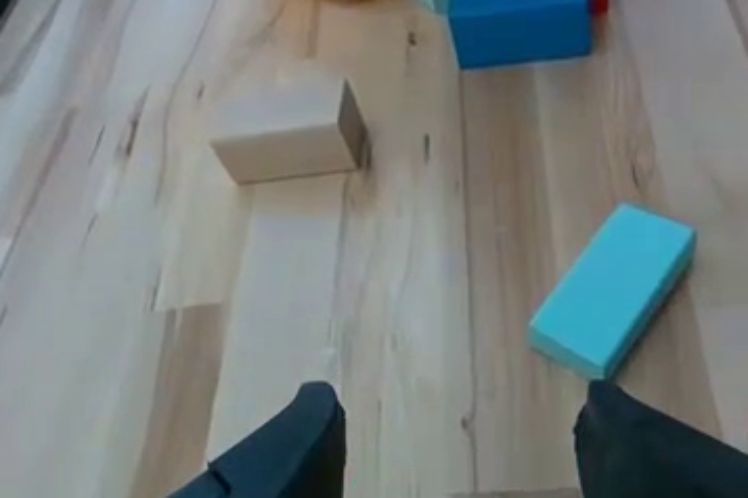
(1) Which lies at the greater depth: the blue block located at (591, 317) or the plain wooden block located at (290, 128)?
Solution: plain wooden block
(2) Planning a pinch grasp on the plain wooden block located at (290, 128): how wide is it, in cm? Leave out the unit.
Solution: 4
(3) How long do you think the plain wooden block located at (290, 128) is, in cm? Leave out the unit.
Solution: 7
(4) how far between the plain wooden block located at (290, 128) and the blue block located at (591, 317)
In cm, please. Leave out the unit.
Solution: 15
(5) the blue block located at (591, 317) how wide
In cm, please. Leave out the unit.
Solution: 3
